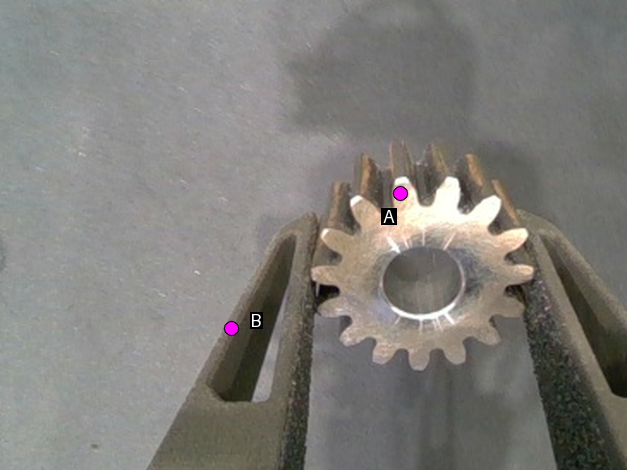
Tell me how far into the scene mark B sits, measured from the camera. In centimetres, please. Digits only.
9.2
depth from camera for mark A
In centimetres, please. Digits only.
9.7
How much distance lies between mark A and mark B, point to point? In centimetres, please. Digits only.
3.7
